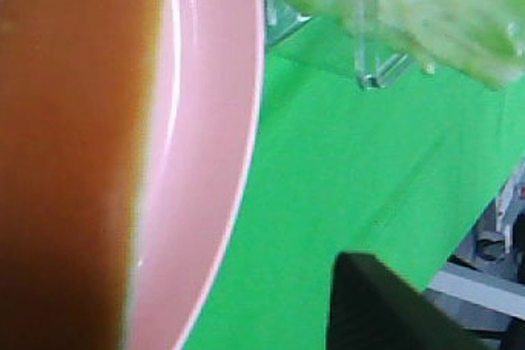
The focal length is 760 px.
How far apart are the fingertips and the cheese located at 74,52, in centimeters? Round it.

The Euclidean distance from the gripper fingertips to the cheese located at 74,52 is 6 centimeters.

